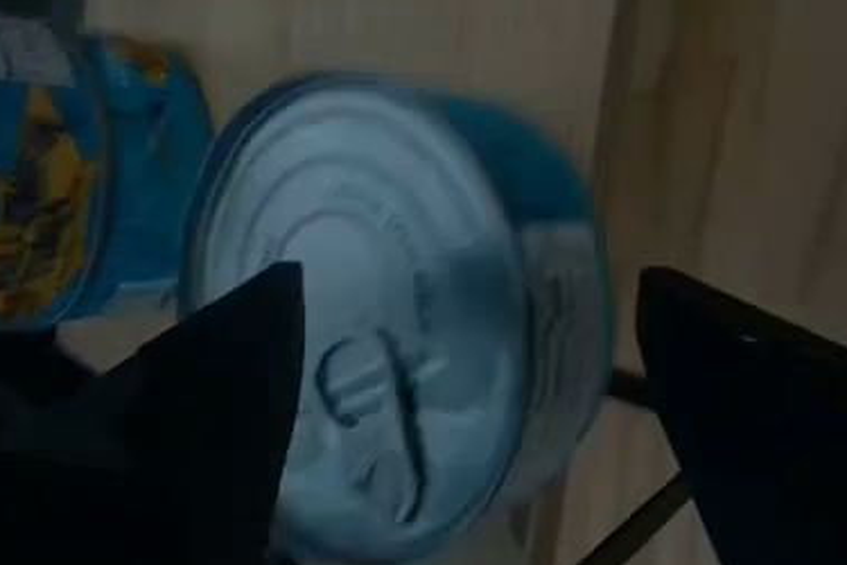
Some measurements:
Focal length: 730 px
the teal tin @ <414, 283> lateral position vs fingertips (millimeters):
11 left
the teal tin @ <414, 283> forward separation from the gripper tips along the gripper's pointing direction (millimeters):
10
